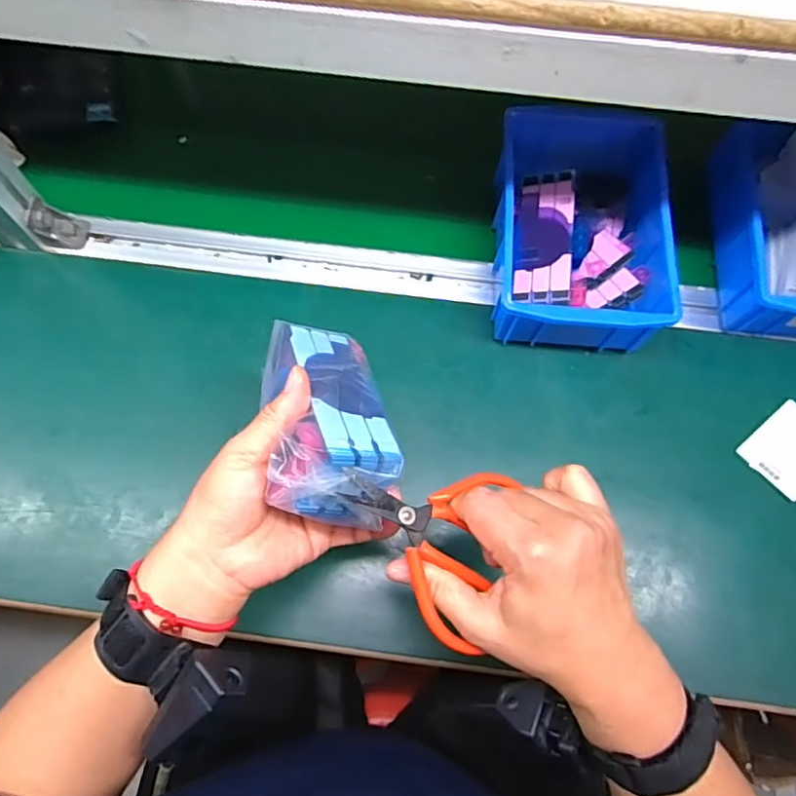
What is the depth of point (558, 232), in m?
0.447
